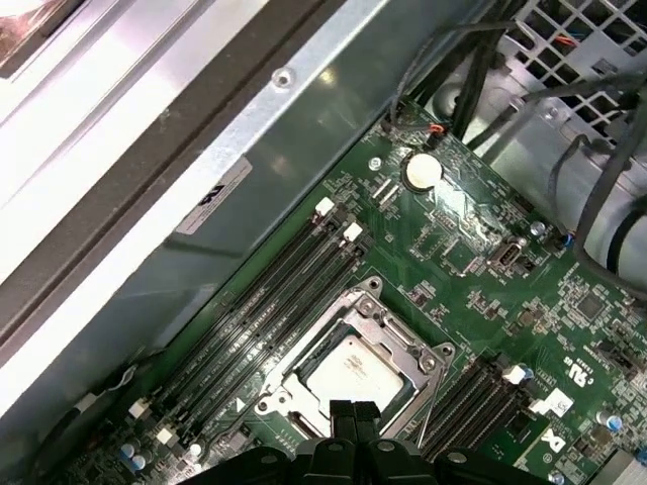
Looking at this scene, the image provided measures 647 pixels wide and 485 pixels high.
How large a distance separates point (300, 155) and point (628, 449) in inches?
9.57

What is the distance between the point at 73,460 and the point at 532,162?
0.325 meters

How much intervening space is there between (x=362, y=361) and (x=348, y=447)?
113 millimetres

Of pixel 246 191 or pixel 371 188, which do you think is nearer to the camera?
pixel 246 191

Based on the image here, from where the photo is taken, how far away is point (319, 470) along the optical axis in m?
0.095

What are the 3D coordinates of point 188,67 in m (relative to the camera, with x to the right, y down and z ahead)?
(-0.028, -0.038, 0.083)

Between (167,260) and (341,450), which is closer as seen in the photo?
(341,450)

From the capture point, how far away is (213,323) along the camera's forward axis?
228mm

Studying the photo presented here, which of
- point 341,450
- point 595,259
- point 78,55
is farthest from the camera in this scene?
point 78,55

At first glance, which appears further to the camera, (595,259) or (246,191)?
(595,259)

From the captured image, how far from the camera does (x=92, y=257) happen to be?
0.083 m

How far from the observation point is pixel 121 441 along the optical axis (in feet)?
0.744

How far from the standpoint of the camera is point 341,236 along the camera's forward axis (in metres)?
0.222

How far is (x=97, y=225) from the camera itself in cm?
8.2

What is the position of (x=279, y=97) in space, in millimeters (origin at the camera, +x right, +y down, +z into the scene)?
(-9, -32, 85)

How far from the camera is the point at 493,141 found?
0.814 ft

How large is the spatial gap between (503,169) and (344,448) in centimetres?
20.3

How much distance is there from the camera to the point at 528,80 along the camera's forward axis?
0.246 metres

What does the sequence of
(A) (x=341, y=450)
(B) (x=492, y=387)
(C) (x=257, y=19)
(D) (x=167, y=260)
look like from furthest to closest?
(B) (x=492, y=387) > (D) (x=167, y=260) > (A) (x=341, y=450) > (C) (x=257, y=19)

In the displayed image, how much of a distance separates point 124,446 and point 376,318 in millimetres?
156

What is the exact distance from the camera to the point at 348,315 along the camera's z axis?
0.728 ft

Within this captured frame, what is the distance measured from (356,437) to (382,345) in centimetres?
10.5

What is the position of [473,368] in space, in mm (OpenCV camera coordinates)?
(84, 67, 222)
